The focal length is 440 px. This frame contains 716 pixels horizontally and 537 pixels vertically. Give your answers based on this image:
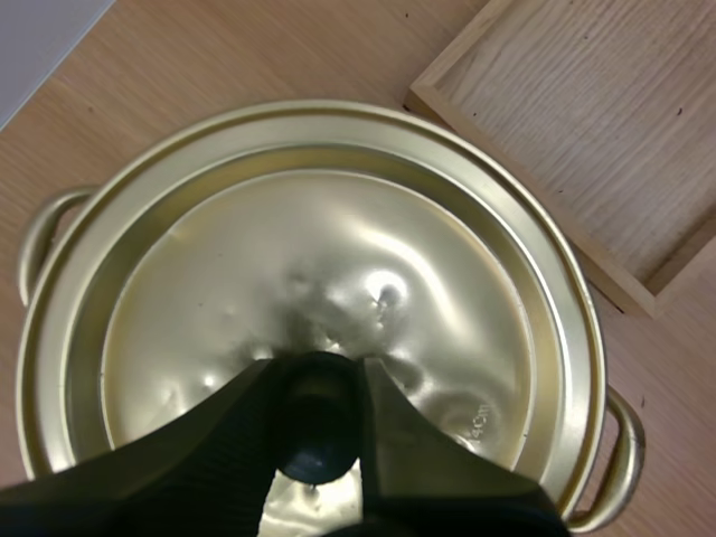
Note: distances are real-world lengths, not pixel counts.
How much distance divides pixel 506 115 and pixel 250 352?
0.169 m

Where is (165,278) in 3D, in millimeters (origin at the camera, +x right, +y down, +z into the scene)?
(-62, 3, 134)

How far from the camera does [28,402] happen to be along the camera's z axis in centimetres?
12.5

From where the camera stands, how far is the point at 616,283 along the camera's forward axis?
0.205 meters

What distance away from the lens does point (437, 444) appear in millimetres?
74

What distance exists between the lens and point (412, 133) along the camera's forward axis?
12.6cm

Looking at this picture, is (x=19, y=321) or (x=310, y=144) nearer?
(x=310, y=144)

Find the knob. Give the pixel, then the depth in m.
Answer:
(317, 441), 0.109 m

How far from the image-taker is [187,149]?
0.412 ft

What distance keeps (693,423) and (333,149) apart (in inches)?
9.53

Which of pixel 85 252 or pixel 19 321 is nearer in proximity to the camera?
pixel 85 252

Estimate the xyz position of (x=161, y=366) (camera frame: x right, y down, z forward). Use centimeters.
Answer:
(-6.4, 3.1, 13.5)

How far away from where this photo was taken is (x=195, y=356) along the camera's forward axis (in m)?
0.135

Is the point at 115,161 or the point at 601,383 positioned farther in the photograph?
the point at 115,161

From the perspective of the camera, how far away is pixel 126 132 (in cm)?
22.6

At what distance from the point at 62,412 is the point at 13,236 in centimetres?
15.2

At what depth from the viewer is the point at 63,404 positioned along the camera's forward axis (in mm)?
126

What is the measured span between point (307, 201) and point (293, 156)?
0.046 feet
